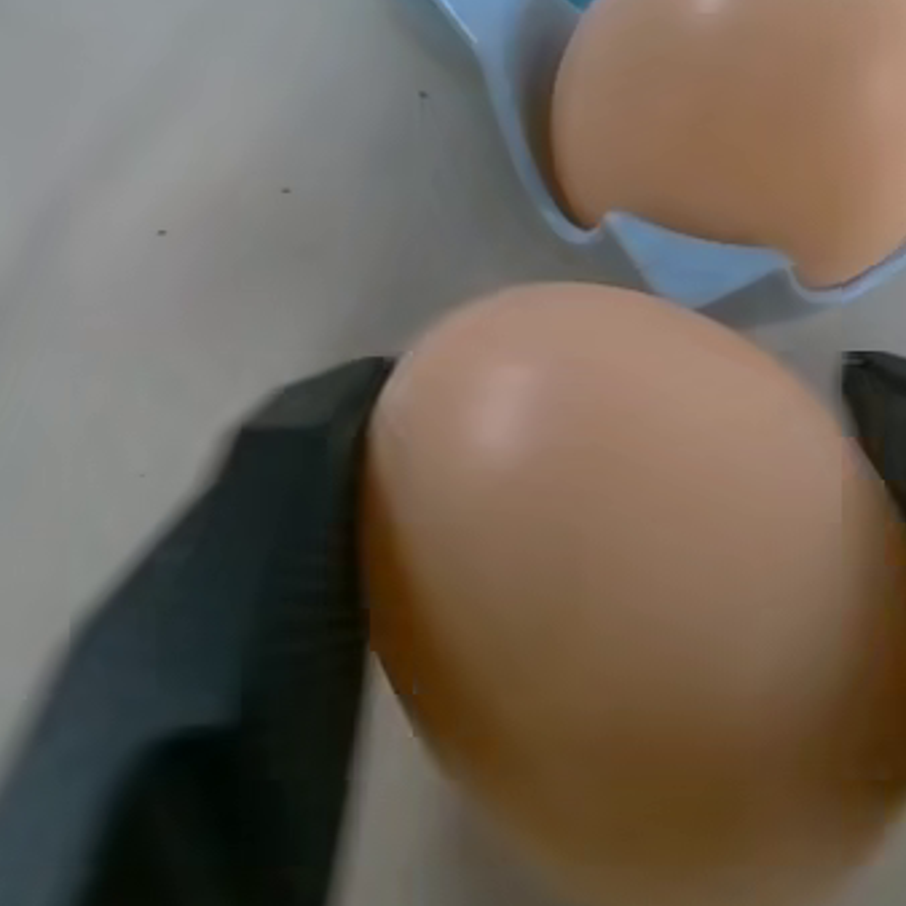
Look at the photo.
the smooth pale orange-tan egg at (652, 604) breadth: 50 millimetres
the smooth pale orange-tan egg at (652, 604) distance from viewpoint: 70 millimetres
